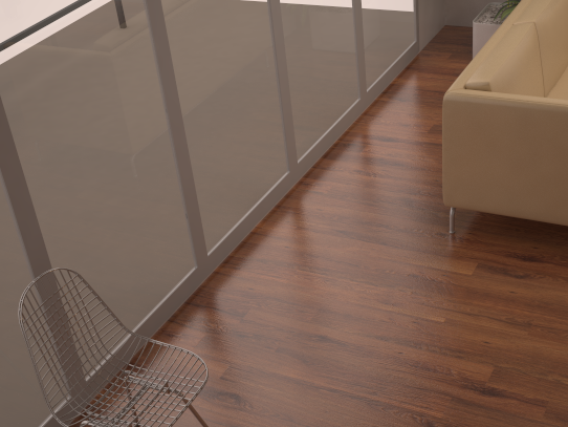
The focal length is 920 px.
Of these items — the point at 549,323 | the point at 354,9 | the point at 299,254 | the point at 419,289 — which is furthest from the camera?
the point at 354,9

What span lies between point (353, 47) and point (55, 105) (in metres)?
2.79

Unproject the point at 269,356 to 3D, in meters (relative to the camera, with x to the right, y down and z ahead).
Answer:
(-0.07, 0.65, 4.18)

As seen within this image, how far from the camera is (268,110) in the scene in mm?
5063

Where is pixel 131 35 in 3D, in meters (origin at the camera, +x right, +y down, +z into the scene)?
(-0.64, -0.74, 3.90)

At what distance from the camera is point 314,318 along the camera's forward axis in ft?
14.4

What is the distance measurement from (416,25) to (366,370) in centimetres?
353

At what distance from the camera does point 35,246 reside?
11.7 feet

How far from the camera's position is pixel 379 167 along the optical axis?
5581mm

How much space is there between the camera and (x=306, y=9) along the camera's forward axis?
5.27 m

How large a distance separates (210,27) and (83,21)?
919 mm

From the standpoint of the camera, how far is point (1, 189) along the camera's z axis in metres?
3.36

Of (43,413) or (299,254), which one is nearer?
(43,413)

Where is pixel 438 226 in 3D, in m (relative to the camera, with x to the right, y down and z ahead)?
(0.83, 0.07, 4.96)

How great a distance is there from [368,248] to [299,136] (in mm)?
931

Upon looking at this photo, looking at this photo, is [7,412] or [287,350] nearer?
[7,412]

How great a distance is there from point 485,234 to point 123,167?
6.46 feet

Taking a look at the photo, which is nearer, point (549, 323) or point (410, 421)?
point (410, 421)

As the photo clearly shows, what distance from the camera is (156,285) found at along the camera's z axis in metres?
4.36

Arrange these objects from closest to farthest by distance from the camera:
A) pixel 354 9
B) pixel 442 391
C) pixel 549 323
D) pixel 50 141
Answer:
pixel 50 141, pixel 442 391, pixel 549 323, pixel 354 9

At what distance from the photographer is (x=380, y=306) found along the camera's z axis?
441cm

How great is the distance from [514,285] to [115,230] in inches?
75.0

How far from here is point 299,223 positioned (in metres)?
5.13
